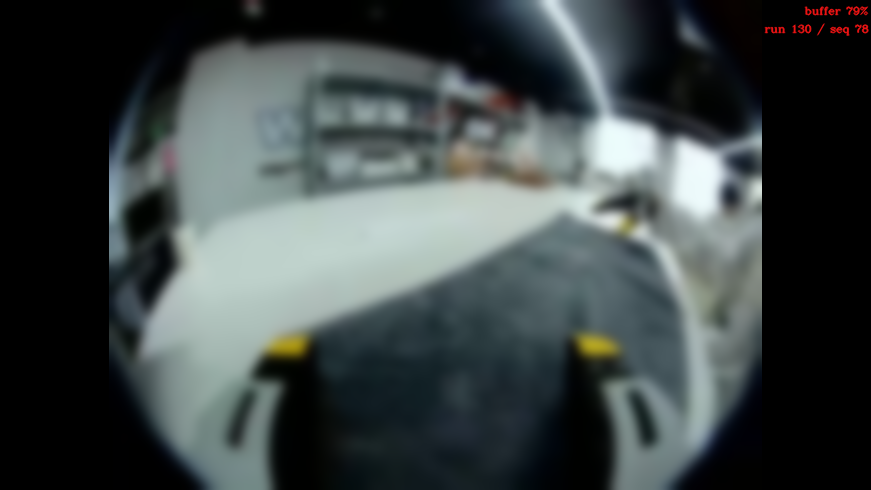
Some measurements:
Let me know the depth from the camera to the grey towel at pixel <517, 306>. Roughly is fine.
Around 20 cm.
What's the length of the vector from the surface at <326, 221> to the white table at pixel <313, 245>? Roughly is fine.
Around 16 cm.
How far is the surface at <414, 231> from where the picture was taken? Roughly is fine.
Around 41 cm.
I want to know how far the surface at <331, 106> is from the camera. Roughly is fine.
Around 161 cm.
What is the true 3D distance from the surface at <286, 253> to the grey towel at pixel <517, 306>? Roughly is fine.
Around 36 cm.
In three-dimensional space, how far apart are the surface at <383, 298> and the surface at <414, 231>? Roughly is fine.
Around 21 cm.
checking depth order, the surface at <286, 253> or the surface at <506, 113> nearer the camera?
The surface at <286, 253>.
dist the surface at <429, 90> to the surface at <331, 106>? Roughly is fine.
Around 130 cm.
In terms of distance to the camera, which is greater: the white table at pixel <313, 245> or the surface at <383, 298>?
The white table at pixel <313, 245>.
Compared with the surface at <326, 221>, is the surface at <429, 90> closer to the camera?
No.
